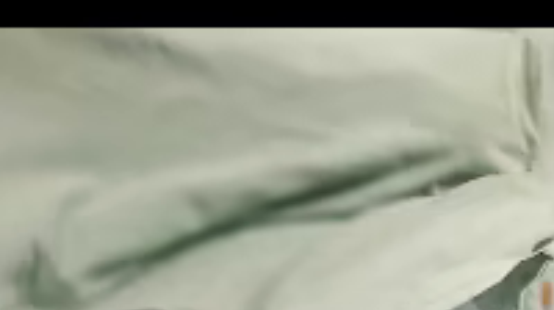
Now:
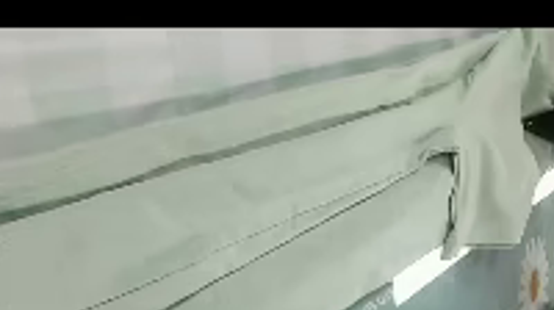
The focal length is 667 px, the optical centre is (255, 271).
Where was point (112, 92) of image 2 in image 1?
out of view
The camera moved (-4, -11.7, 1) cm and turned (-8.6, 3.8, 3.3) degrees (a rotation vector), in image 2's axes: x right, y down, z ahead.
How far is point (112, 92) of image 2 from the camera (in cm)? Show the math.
In image 1: out of view, so can't triangulate
Depth ≈ 28.1 cm
